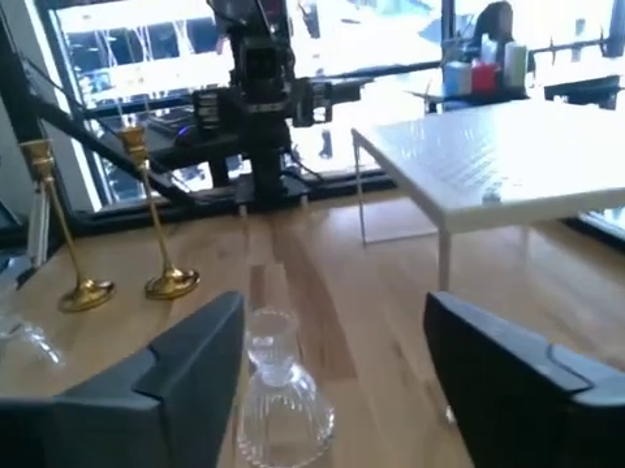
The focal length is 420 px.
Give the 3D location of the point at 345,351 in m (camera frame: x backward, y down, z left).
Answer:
(-0.375, 0.104, -0.029)

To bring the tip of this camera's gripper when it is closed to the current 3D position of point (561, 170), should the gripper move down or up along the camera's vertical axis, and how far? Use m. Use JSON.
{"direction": "up", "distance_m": 0.059}

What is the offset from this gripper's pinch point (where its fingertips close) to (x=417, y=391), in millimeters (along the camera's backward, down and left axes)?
(-215, 102, -72)

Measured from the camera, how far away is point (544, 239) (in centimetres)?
52.5

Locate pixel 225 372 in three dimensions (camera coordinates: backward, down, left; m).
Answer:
(-0.087, 0.029, 0.018)

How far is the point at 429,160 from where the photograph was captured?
1.082 feet

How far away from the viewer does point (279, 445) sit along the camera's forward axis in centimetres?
29.2

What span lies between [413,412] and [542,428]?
0.265m

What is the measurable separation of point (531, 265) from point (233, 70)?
459 millimetres

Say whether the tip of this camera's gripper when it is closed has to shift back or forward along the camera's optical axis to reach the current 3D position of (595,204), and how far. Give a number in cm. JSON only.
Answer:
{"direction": "forward", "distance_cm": 12.2}

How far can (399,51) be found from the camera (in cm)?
355.1

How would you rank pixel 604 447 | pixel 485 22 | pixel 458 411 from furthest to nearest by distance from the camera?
pixel 485 22
pixel 458 411
pixel 604 447

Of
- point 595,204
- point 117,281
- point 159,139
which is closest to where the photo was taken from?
point 595,204

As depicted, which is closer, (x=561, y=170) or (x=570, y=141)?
(x=561, y=170)

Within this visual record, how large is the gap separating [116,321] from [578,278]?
0.492 meters

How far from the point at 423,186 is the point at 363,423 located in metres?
0.172

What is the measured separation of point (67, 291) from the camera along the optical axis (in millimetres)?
535

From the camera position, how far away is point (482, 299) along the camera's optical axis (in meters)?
0.423

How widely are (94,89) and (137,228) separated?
10.665 feet

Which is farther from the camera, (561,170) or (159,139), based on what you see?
(159,139)

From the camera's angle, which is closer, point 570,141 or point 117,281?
point 570,141

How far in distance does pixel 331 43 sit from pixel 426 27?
790 millimetres

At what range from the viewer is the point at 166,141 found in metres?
1.141

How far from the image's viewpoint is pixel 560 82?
2658 millimetres

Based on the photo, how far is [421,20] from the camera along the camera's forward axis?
3444mm

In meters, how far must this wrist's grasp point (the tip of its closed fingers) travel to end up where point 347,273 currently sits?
0.396

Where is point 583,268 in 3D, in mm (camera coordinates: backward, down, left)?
(-455, 37, -290)
